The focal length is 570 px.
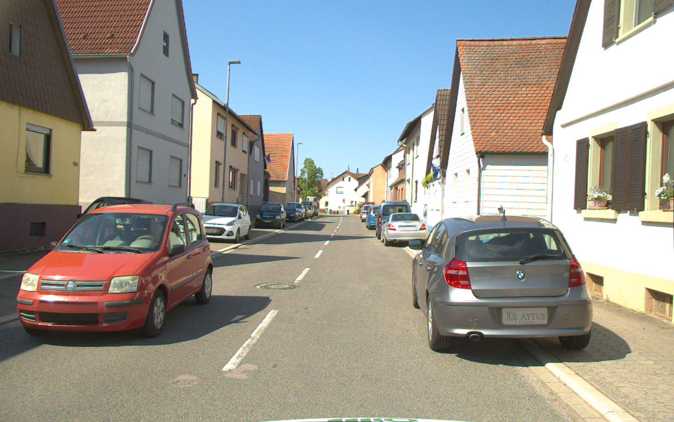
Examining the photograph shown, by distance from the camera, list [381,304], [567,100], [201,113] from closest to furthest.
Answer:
[381,304]
[567,100]
[201,113]

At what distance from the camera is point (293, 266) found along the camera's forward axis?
14.9 metres

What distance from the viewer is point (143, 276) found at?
22.9ft

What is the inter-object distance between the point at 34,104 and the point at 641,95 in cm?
1422

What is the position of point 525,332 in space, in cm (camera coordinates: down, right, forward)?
(117, 180, 557)

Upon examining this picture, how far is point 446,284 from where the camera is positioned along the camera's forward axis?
5.82 meters

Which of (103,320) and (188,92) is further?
(188,92)

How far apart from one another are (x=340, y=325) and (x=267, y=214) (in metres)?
28.7

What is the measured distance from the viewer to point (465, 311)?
571 cm

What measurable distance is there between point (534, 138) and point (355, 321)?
1342cm

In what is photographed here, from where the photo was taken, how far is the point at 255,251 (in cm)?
1946

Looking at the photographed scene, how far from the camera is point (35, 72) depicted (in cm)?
1502

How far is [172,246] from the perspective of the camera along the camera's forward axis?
838 centimetres

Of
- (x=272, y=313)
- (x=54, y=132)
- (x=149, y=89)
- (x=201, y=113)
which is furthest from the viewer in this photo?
(x=201, y=113)

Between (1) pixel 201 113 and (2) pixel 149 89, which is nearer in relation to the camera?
(2) pixel 149 89

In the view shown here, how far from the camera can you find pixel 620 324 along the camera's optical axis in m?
7.60

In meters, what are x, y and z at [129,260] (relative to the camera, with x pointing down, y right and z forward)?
(0.63, -2.68, 7.11)

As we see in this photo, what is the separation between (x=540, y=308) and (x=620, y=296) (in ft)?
14.6

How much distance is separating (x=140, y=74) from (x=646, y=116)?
1871cm

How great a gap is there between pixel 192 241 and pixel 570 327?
5596 millimetres

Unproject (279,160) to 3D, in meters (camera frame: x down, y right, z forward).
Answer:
(-6.16, -8.69, 77.70)

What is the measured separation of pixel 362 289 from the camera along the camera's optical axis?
10.8 meters

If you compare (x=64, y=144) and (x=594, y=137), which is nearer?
(x=594, y=137)
